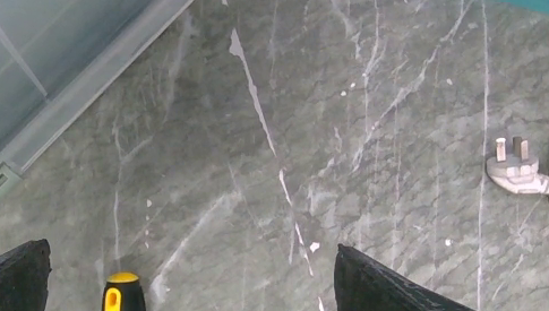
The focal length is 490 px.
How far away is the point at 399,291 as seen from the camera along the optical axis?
106 mm

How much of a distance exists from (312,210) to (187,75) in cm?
13.9

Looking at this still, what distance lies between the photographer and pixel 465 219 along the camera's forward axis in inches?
16.19

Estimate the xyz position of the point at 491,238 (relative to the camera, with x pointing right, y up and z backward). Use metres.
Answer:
(0.174, -0.068, -0.415)

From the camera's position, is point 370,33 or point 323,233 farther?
point 370,33

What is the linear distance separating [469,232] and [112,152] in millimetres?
287

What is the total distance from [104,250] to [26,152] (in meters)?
0.126

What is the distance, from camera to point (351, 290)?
13.1 centimetres

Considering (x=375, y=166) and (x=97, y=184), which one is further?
(x=375, y=166)

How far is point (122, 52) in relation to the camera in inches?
9.64

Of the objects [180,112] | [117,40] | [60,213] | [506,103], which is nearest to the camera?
[117,40]

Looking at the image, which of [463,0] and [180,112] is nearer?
[180,112]

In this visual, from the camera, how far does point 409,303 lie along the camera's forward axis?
99mm

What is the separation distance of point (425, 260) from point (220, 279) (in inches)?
6.45

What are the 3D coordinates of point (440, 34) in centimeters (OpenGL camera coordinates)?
(13.4, 9.8, -43.0)

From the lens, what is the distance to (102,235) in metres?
0.331

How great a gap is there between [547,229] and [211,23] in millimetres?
322

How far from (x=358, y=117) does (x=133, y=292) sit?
21.8 cm

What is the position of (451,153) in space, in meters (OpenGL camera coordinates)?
(0.141, 0.001, -0.417)

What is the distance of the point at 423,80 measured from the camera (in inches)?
16.52

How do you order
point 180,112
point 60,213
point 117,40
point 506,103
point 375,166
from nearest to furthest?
point 117,40, point 60,213, point 180,112, point 375,166, point 506,103

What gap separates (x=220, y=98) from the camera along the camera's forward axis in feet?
1.215

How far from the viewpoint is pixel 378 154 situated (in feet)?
1.308
